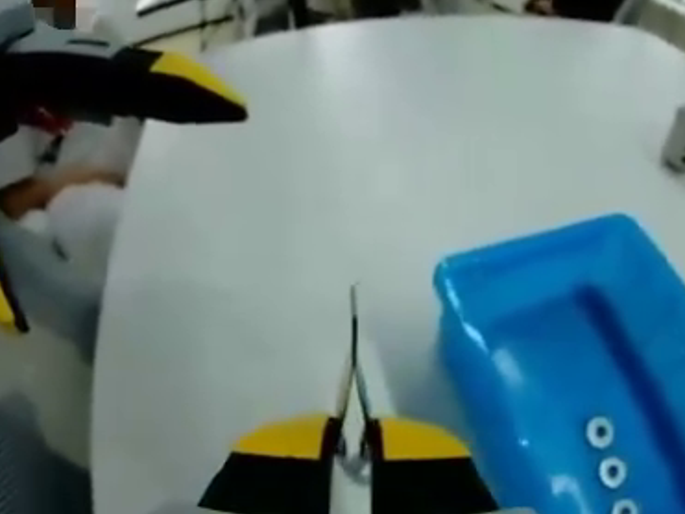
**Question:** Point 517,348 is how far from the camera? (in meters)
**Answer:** 0.186 meters

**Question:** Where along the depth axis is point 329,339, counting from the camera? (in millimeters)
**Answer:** 203 millimeters

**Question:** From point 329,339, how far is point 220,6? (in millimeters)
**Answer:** 3975 millimeters

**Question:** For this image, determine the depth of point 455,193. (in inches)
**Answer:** 10.8 inches

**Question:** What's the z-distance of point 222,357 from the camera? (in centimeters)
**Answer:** 19.8 centimeters

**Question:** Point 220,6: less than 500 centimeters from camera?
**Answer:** Yes

